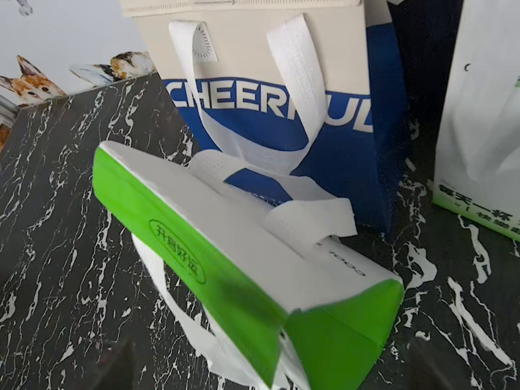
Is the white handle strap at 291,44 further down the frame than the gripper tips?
No.
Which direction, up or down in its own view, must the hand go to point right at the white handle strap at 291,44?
Up.
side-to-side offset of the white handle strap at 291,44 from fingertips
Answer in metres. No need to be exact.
Right by 0.01 meters.
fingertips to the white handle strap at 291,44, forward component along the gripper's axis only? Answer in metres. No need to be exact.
~0.14 meters.
